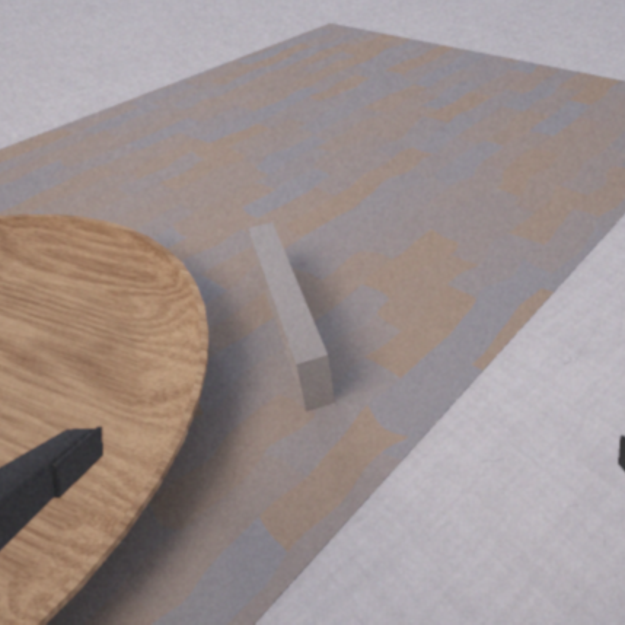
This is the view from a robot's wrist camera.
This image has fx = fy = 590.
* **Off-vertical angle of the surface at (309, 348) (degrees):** 90
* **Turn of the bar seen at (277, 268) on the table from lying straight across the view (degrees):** 75
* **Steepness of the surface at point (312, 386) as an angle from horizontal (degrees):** 90
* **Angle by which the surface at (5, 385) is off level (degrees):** 0
